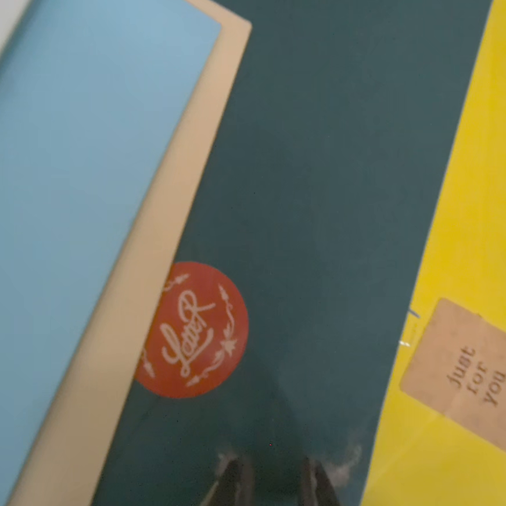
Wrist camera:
The breadth of the red seal at [194, 346] is about 2 centimetres.
The image puts the dark green envelope at [310, 218] at a depth of 10 centimetres.
